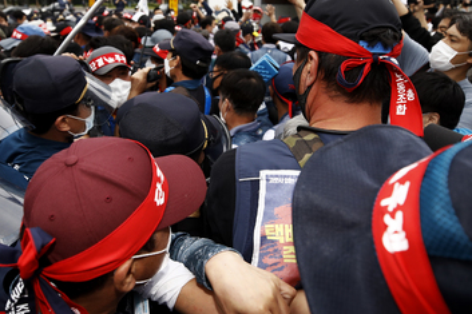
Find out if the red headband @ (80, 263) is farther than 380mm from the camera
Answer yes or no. yes
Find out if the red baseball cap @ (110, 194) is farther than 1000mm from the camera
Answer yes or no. no
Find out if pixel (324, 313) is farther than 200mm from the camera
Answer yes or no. yes
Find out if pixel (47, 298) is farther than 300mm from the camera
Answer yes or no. yes
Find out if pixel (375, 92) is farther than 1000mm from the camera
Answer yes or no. no
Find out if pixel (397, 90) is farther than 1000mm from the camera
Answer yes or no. no
